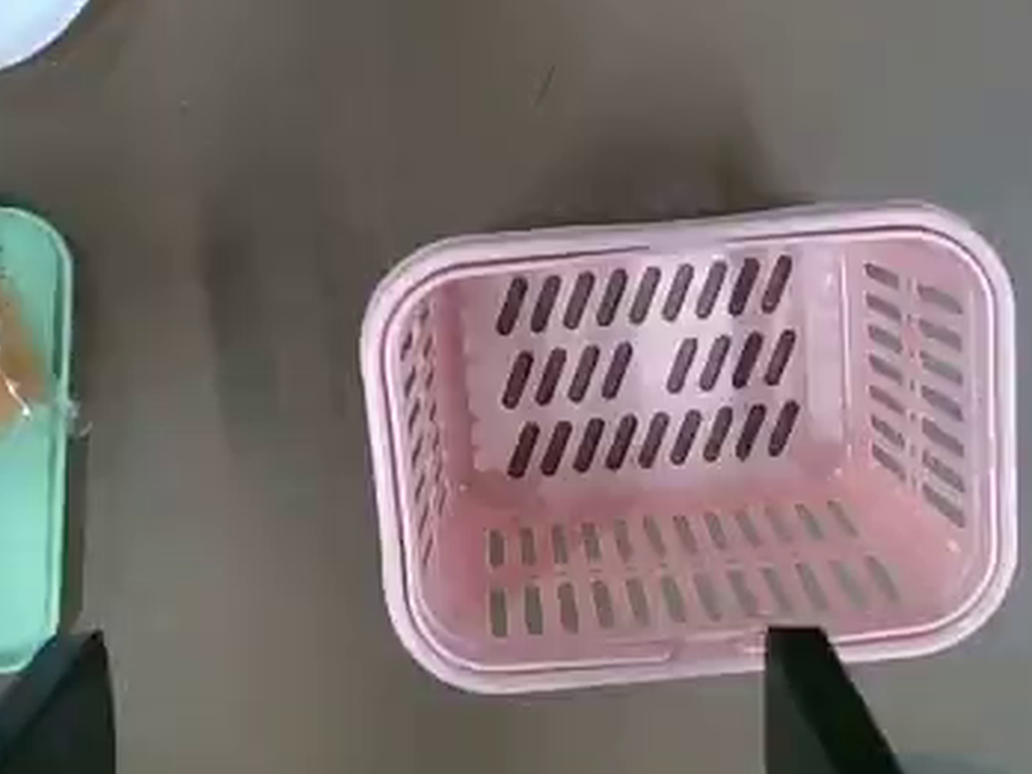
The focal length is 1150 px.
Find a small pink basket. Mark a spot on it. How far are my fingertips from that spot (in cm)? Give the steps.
Where the fingertips would meet: at (447, 639), depth ~ 15.6 cm
Small pink basket: at (662, 440), depth ~ 64.4 cm
Ahead = object depth - fingertip depth = 64.4 - 15.6 = 48.8 cm
Right of the fingertips ~ 9.4 cm
Down from the fingertips ~ 6.0 cm
Distance = sqrt(ahead**2 + right**2 + down**2) = sqrt(48.8**2 + 9.4**2 + 6.0**2) = 50.1 cm
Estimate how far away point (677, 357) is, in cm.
63.8
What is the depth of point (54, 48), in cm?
61.0
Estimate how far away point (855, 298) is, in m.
0.625
